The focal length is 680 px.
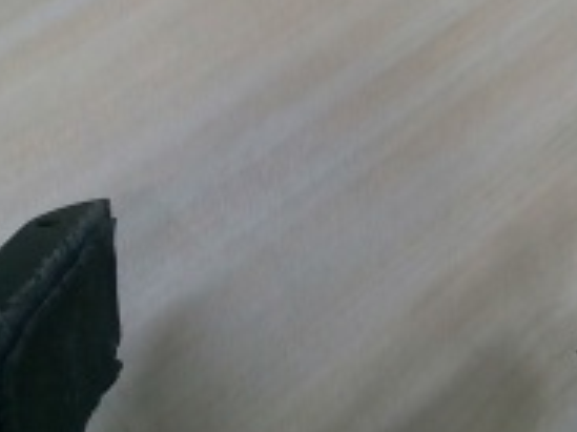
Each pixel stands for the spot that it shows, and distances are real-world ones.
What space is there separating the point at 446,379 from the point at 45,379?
6.6 centimetres

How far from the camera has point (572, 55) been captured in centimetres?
13.5

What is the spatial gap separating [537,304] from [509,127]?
0.112 feet

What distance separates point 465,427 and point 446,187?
42 millimetres

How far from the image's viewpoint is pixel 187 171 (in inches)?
4.98

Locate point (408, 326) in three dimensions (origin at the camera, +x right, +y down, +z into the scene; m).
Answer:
(0.020, 0.019, 0.116)

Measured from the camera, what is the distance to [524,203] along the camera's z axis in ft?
0.406

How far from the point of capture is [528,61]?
0.442 feet

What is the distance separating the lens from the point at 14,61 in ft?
0.445

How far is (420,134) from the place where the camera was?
0.423 feet

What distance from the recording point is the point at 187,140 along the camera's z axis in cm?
12.9

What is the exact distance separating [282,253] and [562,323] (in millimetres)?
49

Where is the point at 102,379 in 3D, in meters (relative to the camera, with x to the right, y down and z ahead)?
(-0.028, 0.025, 0.104)

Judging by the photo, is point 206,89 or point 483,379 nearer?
point 483,379

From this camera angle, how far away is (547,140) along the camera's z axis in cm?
12.8

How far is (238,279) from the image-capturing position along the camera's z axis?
4.69 inches

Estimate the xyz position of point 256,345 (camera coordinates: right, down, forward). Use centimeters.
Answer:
(-0.5, 2.2, 11.5)

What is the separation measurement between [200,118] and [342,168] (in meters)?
0.029
